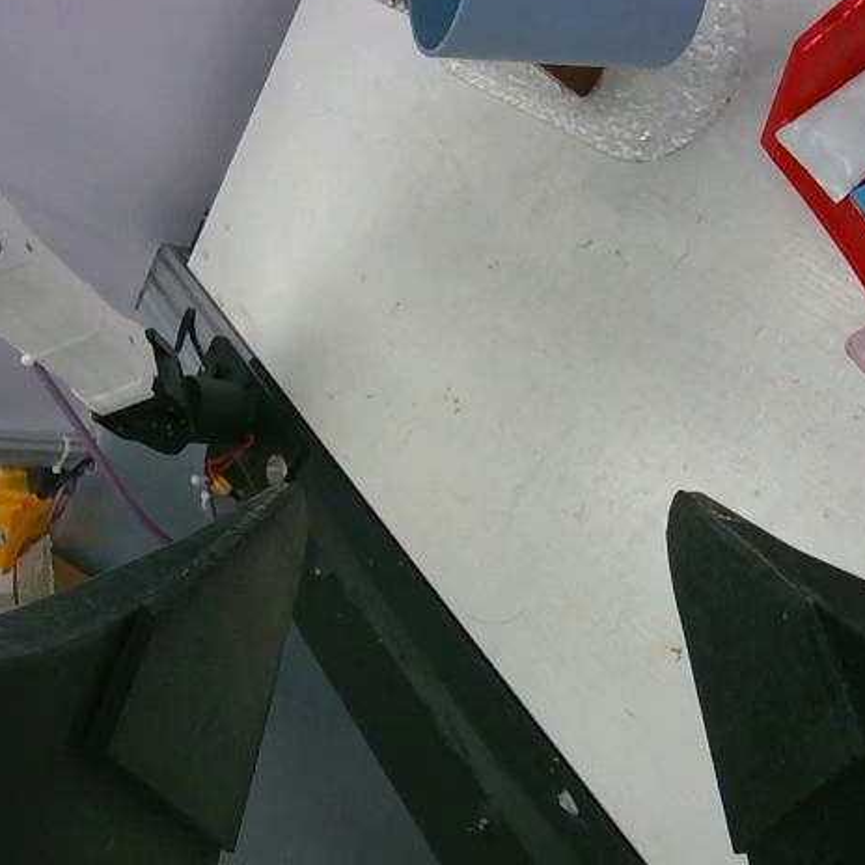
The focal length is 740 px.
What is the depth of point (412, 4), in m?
0.348
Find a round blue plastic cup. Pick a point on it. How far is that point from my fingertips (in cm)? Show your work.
Where the fingertips would meet: at (483, 507), depth: about 14.9 cm
Round blue plastic cup: at (573, 17), depth: about 32.9 cm
Forward = object depth - fingertip depth = 32.9 - 14.9 = 18.0 cm
Right of the fingertips: about 3.7 cm
Down from the fingertips: about -19.8 cm
Straight-line distance = sqrt(forward^2 + right^2 + down^2) = sqrt(18.0^2 + 3.7^2 + (-19.8)^2) = 27.0 cm
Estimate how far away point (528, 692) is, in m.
0.482
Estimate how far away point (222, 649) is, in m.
0.104
